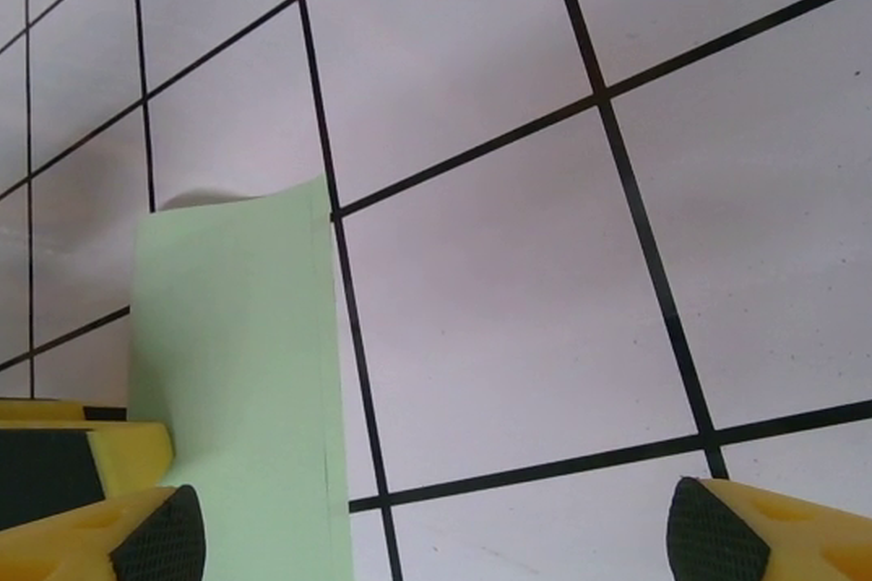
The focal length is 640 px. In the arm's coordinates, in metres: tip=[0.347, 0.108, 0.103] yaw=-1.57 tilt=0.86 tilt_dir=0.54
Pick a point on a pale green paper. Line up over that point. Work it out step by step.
Pale green paper: at (236, 362)
Going straight down, the gripper lands at: (615, 479)
Error right in the image ≈ -0.141 m
Error up in the image ≈ 0.042 m
Image right, in the arm's axes = (cos(yaw), sin(yaw)) = (cos(-1.57), sin(-1.57)) = (0.001, -1.000)
Image up, in the arm's axes = (-sin(yaw), cos(yaw)) = (1.000, 0.001)
Move = error right * image right + error up * image up = -0.141 * (0.001, -1.000) + 0.042 * (1.000, 0.001) = (0.042, 0.141) m
New position = tip + move = (0.347, 0.108) + (0.042, 0.141) = (0.389, 0.249) m
Distance to move = sqrt(0.042^2 + 0.141^2) = 0.147 m
Lined up before moving (within 0.02 m)? 0.147 >= 0.02, so no
